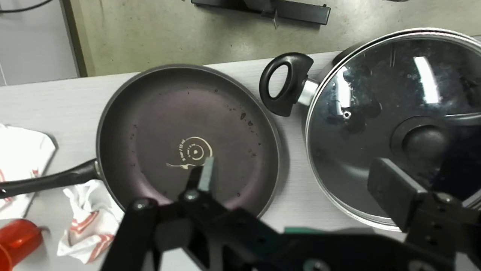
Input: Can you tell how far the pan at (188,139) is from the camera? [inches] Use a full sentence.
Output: From where the picture was taken, the pan at (188,139) is about 19.9 in away.
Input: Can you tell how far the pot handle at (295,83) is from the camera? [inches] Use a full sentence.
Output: From where the picture was taken, the pot handle at (295,83) is about 13.7 in away.
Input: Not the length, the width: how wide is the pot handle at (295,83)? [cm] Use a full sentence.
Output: A gripper closing on the pot handle at (295,83) needs an opening of about 5.6 cm.
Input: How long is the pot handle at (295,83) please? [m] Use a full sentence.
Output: The span of the pot handle at (295,83) along its longest direction is 0.079 m.
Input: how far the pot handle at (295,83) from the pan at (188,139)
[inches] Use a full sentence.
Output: Measured in 3D, the distance from the pot handle at (295,83) to the pan at (188,139) is 9.4 in.
